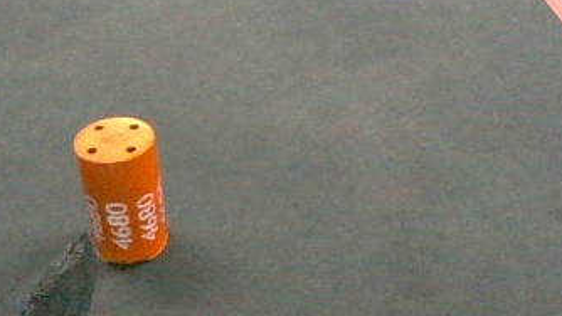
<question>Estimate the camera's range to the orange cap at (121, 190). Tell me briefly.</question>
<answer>37.3 centimetres from the camera.</answer>
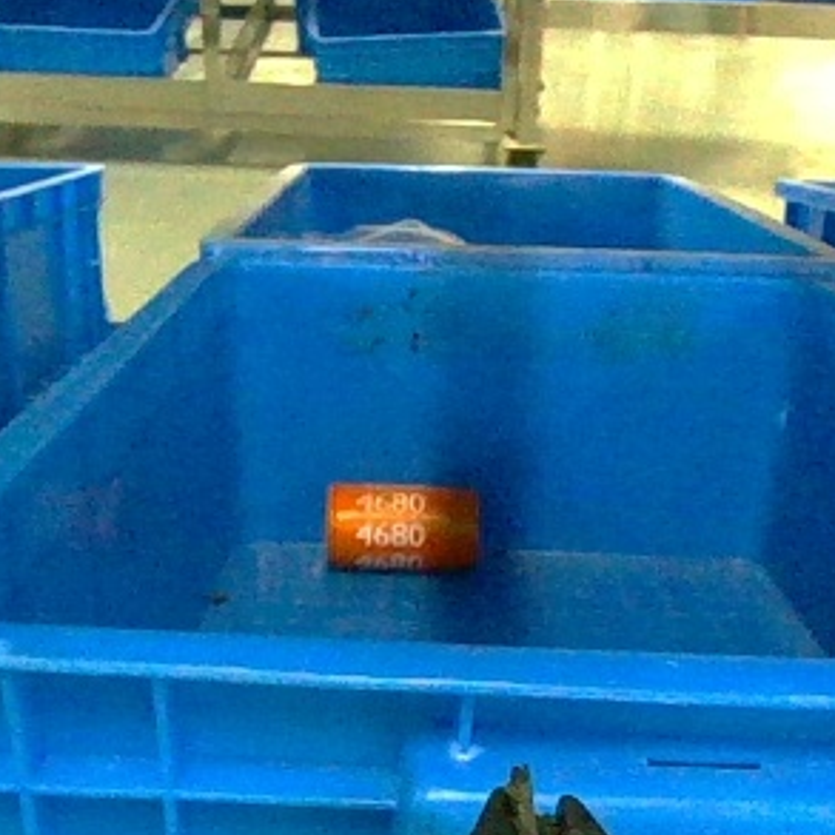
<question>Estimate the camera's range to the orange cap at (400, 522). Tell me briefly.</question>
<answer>59.1 centimetres from the camera.</answer>
